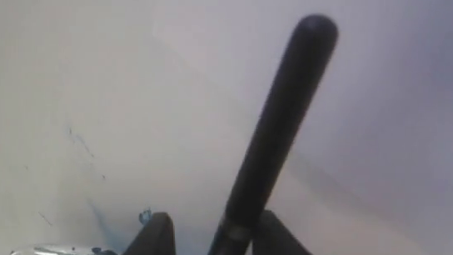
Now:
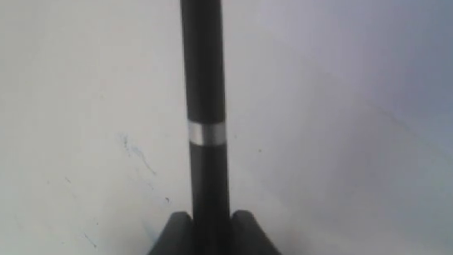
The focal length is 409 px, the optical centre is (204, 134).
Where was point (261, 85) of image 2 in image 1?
[163, 82]
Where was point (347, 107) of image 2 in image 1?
[215, 97]
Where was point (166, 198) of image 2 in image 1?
[103, 176]
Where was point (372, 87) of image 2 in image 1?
[228, 83]
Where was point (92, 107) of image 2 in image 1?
[43, 103]
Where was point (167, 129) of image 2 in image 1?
[101, 119]
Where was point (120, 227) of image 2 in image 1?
[69, 205]
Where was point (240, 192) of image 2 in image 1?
[153, 166]
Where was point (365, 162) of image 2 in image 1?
[228, 136]
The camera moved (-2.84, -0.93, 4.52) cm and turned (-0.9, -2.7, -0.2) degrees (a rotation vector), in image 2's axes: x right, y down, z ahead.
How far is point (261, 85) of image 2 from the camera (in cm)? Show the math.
Match in image 1: (163, 82)
Lens distortion: small
Corrected for the turn = (163, 82) rotated by (0.9, 2.7, 0.2) degrees = (183, 76)
Parallax in x = 183 − 261 = -78 px
Pixels from centre = 183 − 204 = -21 px
Depth = (focal length × move right − pixels from centre × move ahead) ÷ parallax = (409 × (-2.84) − (-21) × 4.52) ÷ (-78) = (-1161.56 − (-94.92)) ÷ (-78) = -1066.64 ÷ (-78) = 13.7 cm
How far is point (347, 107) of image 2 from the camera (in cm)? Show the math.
Match in image 1: (215, 97)
Lens distortion: small
Corrected for the turn = (215, 97) rotated by (0.9, 2.7, 0.2) degrees = (234, 90)
Parallax in x = 234 − 347 = -113 px
Pixels from centre = 234 − 204 = 30 px
Depth = (focal length × move right − pixels from centre × move ahead) ÷ parallax = (409 × (-2.84) − 30 × 4.52) ÷ (-113) = (-1161.56 − 135.6) ÷ (-113) = -1297.16 ÷ (-113) = 11.5 cm
